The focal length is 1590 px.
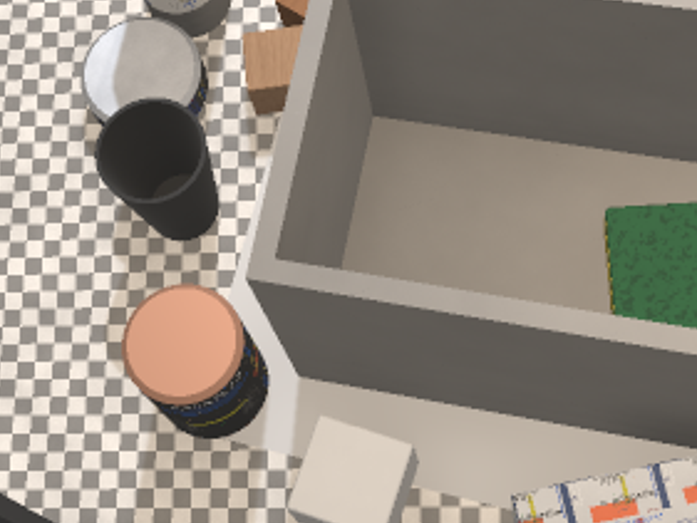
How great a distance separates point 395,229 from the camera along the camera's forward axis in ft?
3.477

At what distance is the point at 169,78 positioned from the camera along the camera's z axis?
3.526 ft

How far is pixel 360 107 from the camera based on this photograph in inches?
40.50

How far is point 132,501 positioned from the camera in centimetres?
102.5
